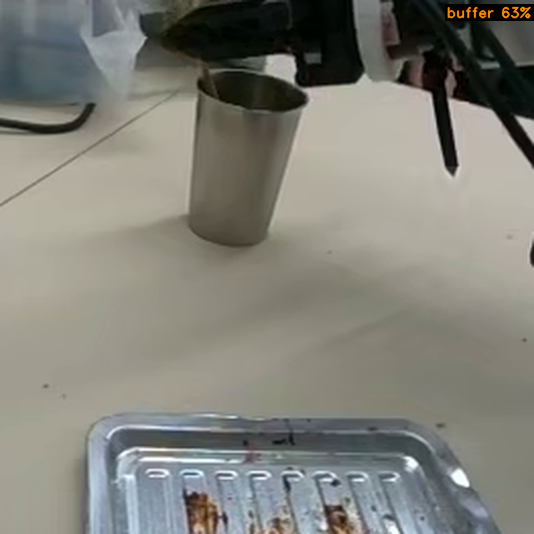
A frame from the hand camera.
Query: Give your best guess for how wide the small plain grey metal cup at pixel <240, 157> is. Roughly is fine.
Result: About 2 inches
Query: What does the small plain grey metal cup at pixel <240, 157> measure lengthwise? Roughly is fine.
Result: About 4 inches
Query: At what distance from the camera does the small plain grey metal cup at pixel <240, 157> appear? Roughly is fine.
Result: About 16 inches
